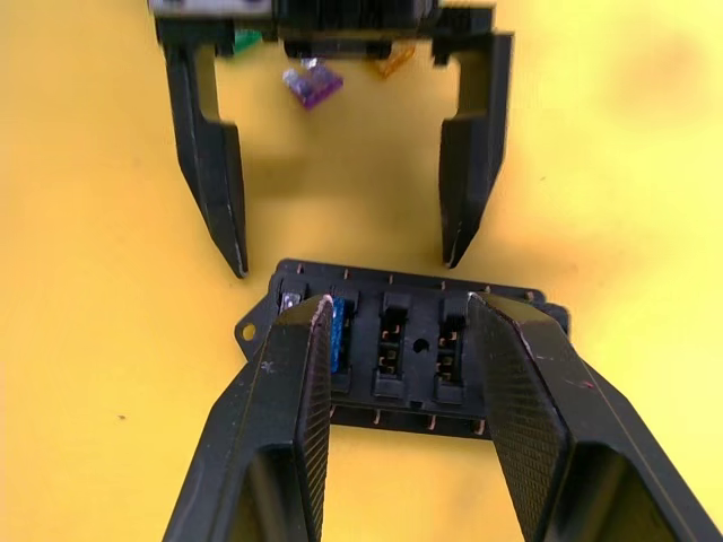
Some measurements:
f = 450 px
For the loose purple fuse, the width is 0.018 metres.
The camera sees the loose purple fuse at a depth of 0.173 metres.
